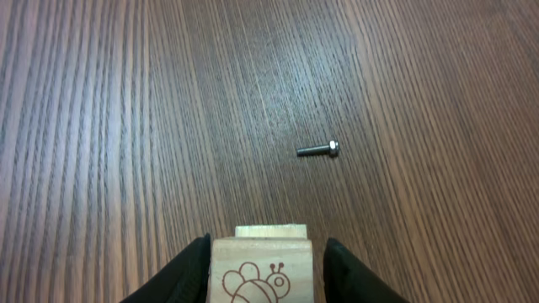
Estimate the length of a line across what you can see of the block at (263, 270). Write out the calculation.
Real size ≈ 3.0 cm
Edges: (210, 270), (312, 270)
Size in the image = 312 − 210 = 102 px
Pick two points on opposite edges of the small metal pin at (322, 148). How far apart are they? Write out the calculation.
Real size ≈ 2.1 cm
Edges: (300, 148), (338, 148)
Size in the image = 338 − 300 = 38 px
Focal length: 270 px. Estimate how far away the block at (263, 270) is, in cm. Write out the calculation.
Distance = focal length × real size ÷ size in the image = 270 × 3.0 ÷ 102 = 7.9 cm
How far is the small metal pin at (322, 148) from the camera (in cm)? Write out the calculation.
Distance = focal length × real size ÷ size in the image = 270 × 2.1 ÷ 38 = 14.9 cm
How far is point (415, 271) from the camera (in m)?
0.134
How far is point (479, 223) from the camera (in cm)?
13.9
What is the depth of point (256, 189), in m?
0.147
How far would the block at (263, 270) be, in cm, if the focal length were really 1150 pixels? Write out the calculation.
Distance = focal length × real size ÷ size in the image = 1150 × 3.0 ÷ 102 = 33.8 cm
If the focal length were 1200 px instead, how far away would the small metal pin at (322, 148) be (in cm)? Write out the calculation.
Distance = focal length × real size ÷ size in the image = 1200 × 2.1 ÷ 38 = 66.3 cm
